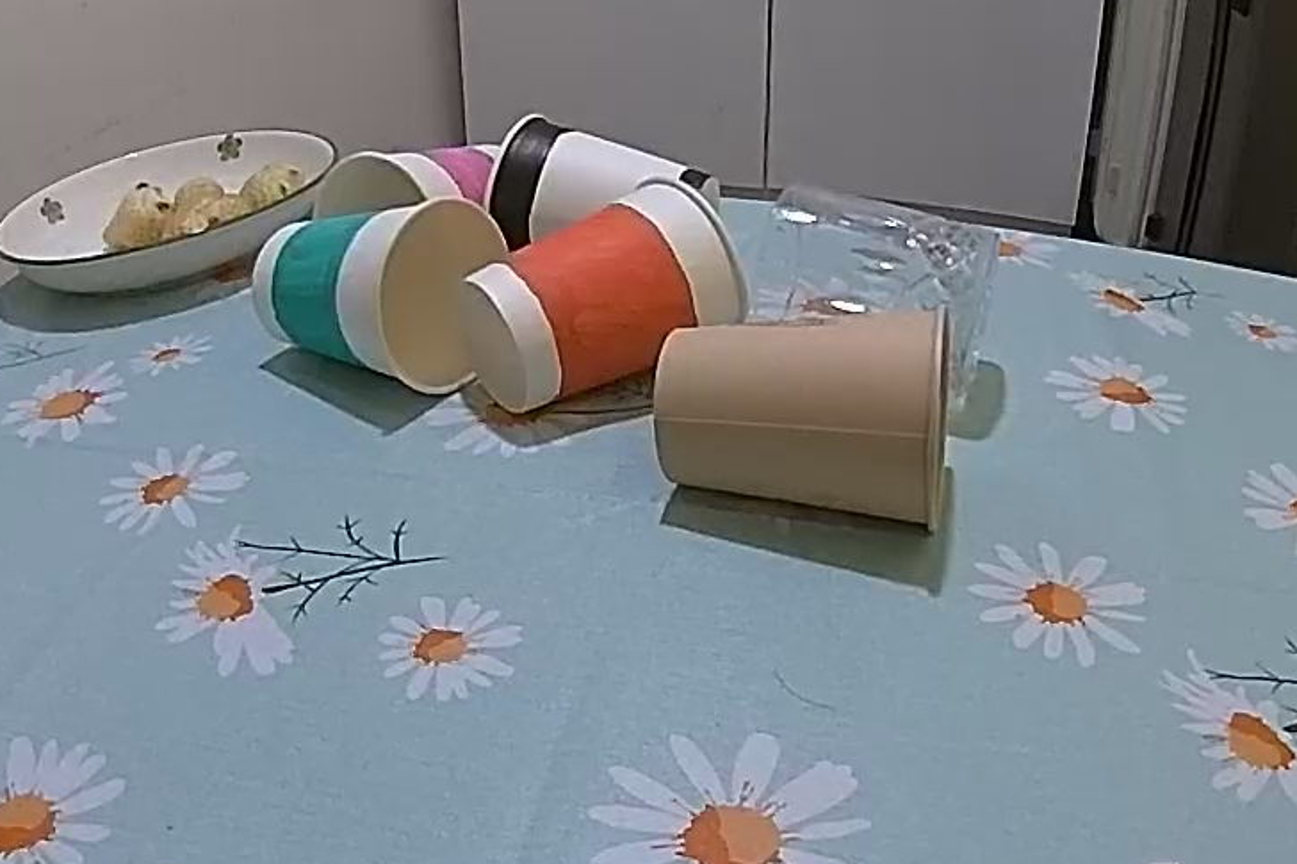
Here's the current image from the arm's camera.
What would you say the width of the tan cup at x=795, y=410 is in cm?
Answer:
5.5
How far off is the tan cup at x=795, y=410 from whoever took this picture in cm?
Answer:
31.5
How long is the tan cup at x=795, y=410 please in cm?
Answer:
8.7
